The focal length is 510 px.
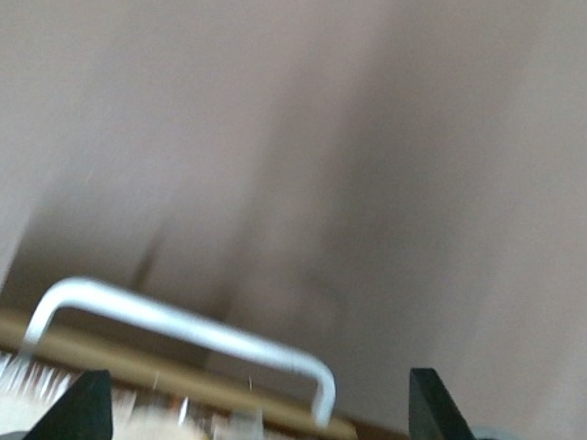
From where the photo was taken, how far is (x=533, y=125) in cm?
47.5

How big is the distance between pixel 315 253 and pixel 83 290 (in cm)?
21.3

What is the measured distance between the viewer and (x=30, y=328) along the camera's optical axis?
0.269 m

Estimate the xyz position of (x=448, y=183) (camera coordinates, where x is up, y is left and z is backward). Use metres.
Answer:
(0.033, -0.141, -0.462)

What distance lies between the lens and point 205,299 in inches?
16.78

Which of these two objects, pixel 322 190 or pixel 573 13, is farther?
pixel 573 13

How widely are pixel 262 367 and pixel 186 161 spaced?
18.5 centimetres

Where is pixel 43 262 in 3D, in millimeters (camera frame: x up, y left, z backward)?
(-33, 196, -399)

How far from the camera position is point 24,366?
24.3 cm

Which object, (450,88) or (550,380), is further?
(550,380)

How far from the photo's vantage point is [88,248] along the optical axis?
40.5 cm

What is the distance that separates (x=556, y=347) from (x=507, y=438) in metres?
0.097

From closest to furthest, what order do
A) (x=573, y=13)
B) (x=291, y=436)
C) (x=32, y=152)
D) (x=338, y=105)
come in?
(x=291, y=436), (x=32, y=152), (x=338, y=105), (x=573, y=13)

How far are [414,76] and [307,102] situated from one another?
103mm

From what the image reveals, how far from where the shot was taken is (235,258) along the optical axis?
0.429 metres

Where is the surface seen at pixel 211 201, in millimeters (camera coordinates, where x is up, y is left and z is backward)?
(16, 68, -422)

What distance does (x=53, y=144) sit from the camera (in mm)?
394

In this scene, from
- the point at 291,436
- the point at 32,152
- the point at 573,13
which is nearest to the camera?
the point at 291,436

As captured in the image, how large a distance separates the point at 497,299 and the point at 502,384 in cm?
8.1

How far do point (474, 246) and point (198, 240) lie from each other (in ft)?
0.824

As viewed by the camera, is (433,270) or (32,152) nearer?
(32,152)

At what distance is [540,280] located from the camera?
1.597 ft

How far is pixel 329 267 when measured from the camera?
44.5 cm
